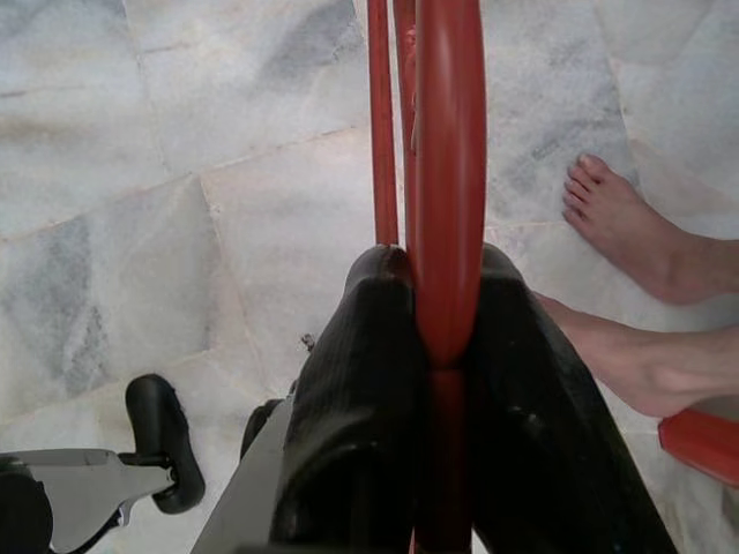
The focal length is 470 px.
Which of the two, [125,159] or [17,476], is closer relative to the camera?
[17,476]

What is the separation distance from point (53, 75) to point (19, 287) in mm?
313

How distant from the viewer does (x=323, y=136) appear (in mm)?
656

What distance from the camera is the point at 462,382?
0.209 ft

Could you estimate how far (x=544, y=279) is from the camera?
0.650 m

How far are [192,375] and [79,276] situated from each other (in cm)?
21.9

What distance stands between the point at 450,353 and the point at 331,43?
68.1 centimetres

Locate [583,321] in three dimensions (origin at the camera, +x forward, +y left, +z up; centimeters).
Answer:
(50.7, -23.1, -5.6)

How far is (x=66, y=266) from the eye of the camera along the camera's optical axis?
0.672 m

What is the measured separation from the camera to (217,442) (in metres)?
0.655

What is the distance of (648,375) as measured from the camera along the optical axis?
1.513ft

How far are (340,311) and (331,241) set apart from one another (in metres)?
0.589

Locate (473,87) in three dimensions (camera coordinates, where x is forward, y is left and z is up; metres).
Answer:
(0.061, -0.013, 0.024)

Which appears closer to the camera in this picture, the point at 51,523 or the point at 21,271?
the point at 51,523

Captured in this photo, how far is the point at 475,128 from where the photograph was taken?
0.061m

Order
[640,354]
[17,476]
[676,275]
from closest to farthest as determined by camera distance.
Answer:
1. [17,476]
2. [640,354]
3. [676,275]

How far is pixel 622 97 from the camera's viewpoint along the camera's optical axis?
0.645 m

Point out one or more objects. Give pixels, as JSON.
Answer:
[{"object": "red hanger", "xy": [446, 173]}]
